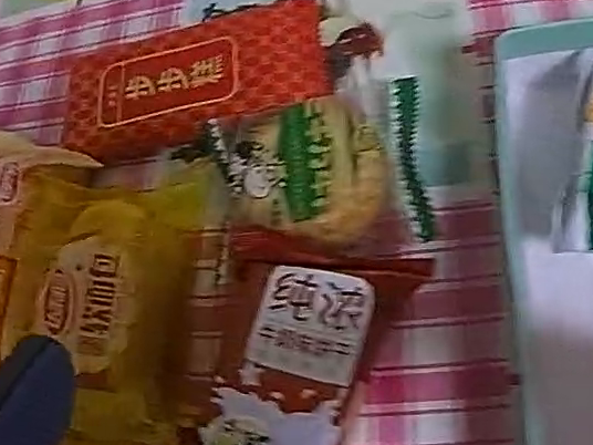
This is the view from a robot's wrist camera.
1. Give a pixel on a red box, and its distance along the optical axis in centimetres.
(199, 84), 26.0 centimetres
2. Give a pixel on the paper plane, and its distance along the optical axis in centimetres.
I can't spot any paper plane.
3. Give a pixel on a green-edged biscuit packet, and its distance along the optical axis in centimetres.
(321, 173), 21.7 centimetres
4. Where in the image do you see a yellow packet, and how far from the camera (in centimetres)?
(66, 295), 18.5 centimetres
